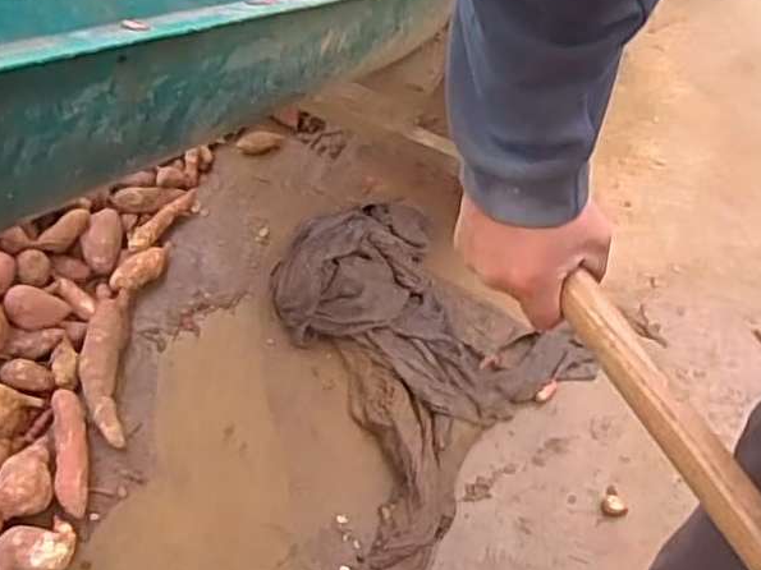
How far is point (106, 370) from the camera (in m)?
1.413
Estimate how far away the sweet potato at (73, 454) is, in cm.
133.9
